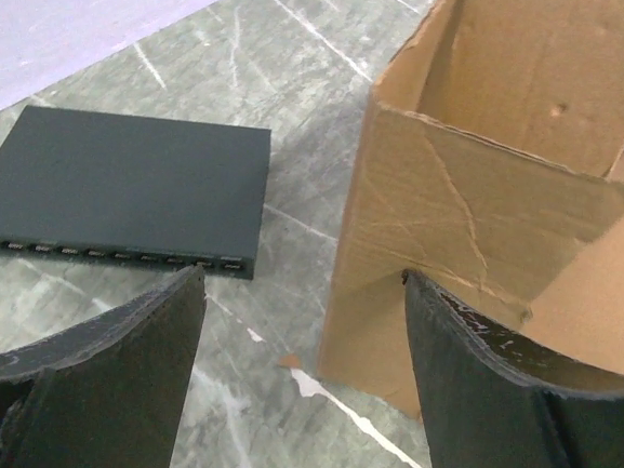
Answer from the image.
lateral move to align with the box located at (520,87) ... right: 0.064 m
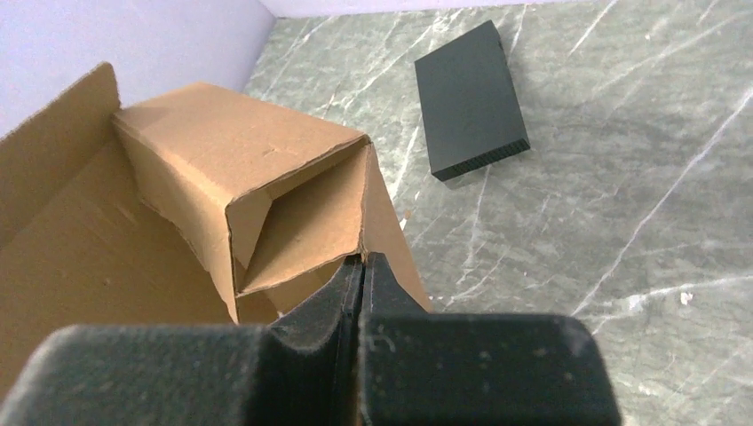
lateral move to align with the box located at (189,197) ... left: 0.075 m
